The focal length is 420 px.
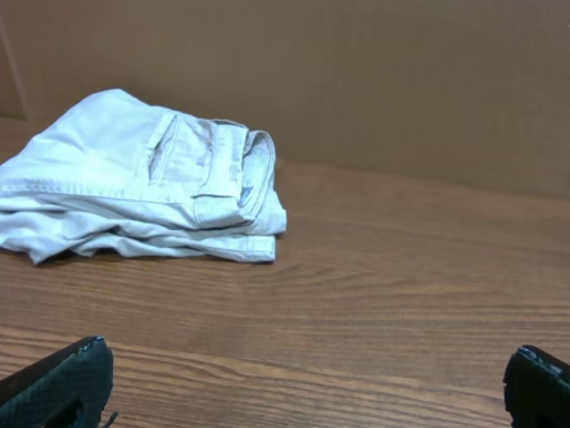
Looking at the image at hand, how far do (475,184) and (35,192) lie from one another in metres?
0.553

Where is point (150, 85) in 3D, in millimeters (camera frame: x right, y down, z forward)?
(-181, -175, 578)

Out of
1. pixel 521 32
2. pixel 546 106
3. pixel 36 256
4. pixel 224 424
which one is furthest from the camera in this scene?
pixel 546 106

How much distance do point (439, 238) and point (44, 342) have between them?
1.276 ft

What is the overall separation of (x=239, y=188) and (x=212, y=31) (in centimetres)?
21.6

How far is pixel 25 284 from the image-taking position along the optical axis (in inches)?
13.53

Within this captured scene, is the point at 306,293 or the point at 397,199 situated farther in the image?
the point at 397,199

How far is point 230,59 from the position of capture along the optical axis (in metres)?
0.546

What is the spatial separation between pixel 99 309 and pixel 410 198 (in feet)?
1.285

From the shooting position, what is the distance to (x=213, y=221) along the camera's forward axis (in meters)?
0.387

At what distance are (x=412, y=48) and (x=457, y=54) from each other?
58 millimetres

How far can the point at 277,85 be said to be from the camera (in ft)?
1.829

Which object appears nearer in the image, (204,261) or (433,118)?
(204,261)

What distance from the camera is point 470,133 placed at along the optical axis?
56.4 cm

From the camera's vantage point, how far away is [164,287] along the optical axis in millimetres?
356

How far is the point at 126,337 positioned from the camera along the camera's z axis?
307mm

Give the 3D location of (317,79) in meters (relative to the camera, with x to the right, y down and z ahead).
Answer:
(0.044, -0.177, 0.547)

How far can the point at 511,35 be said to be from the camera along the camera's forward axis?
49.2cm

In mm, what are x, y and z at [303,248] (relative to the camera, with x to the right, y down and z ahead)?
(20, 35, 425)

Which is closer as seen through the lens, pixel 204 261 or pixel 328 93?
pixel 204 261

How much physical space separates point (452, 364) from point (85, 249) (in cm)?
32.0

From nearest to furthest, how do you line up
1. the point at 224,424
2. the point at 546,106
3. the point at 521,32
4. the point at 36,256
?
the point at 224,424
the point at 36,256
the point at 521,32
the point at 546,106

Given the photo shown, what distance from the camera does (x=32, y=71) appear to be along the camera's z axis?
0.588 m
